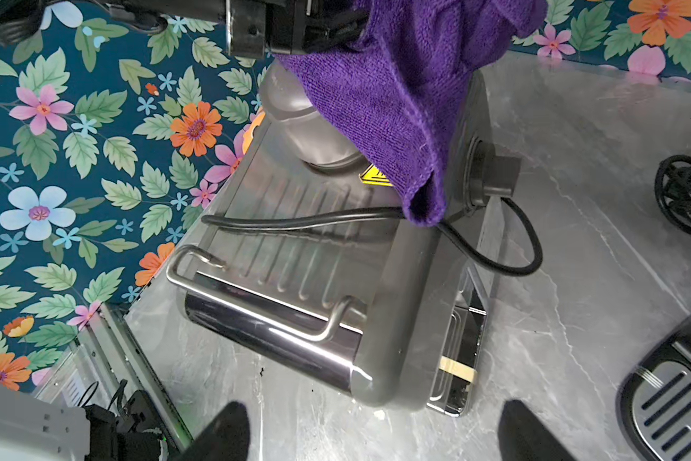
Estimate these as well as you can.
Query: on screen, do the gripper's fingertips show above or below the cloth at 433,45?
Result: Below
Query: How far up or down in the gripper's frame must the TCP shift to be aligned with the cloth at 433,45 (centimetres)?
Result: 8.0 up
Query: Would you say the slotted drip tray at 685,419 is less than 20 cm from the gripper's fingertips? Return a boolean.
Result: False
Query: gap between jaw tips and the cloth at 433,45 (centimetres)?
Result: 14.8
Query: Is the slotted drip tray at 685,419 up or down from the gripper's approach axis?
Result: down
